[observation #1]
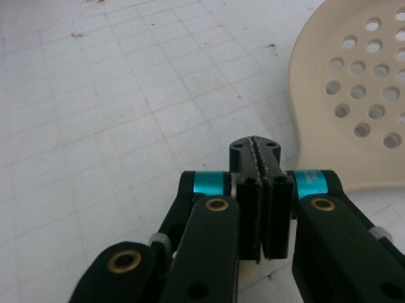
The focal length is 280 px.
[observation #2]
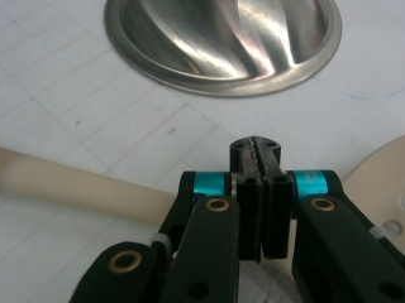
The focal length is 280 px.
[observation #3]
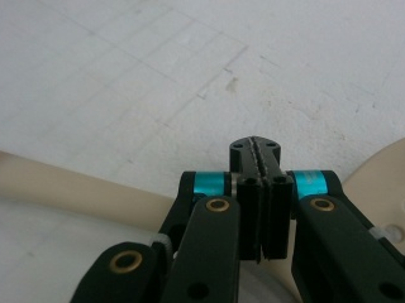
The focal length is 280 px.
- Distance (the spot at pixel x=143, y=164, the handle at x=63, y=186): 0.032 m.
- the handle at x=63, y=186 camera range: 0.096 m.
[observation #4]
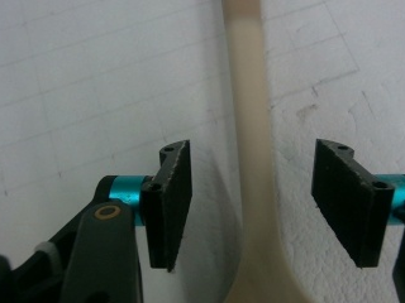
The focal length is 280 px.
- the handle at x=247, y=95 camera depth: 0.123 m.
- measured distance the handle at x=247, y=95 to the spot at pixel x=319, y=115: 0.033 m.
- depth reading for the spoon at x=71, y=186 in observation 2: 0.112 m.
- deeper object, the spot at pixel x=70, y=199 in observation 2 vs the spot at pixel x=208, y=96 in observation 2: The spot at pixel x=208, y=96 in observation 2.
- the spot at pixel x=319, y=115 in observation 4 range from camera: 0.118 m.
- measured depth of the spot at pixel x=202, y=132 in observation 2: 0.128 m.
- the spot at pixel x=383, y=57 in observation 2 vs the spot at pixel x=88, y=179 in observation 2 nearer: The spot at pixel x=88, y=179 in observation 2.
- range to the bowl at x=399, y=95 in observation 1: 0.116 m.
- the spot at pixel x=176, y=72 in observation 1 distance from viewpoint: 0.168 m.
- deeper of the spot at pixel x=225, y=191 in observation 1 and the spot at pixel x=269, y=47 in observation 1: The spot at pixel x=269, y=47 in observation 1.
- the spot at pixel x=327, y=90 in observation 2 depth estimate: 0.139 m.
